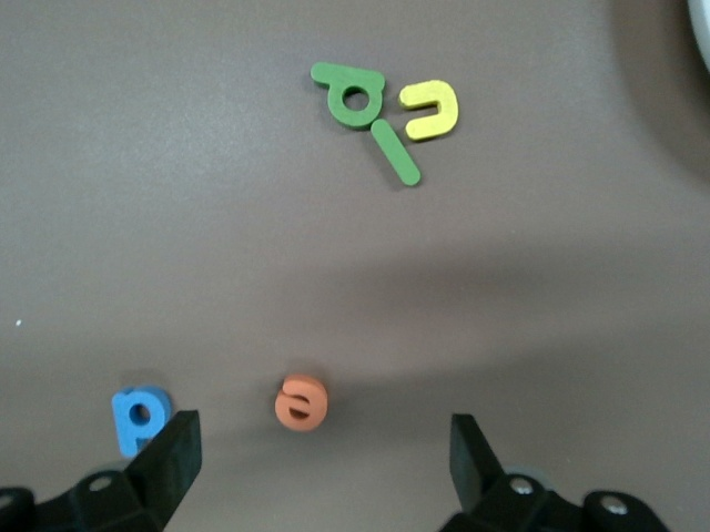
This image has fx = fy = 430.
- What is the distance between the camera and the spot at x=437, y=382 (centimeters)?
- The camera is 21.3 cm from the spot at x=437, y=382.
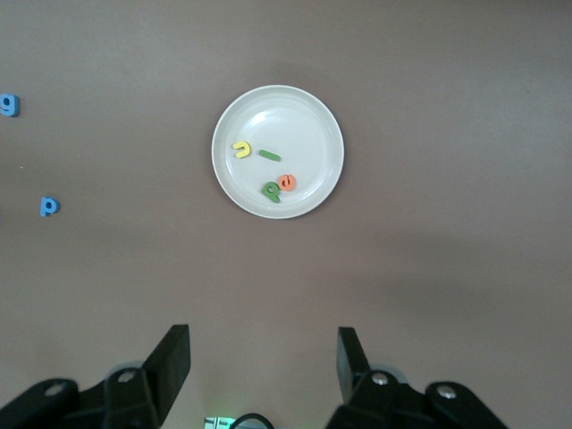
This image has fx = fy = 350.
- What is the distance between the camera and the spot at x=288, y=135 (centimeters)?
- The camera is 53.1 cm from the spot at x=288, y=135.
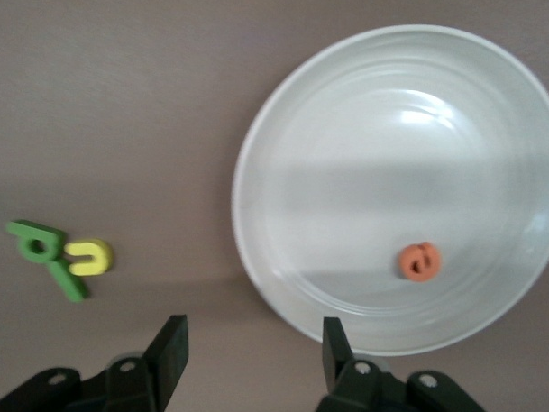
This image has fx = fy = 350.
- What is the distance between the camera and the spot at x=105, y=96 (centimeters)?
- The camera is 21.6 cm from the spot at x=105, y=96.
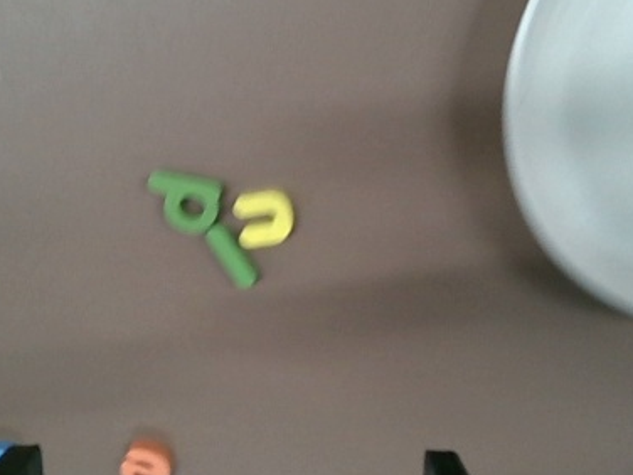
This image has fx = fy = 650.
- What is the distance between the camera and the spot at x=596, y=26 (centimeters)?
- The camera is 26.5 cm from the spot at x=596, y=26.
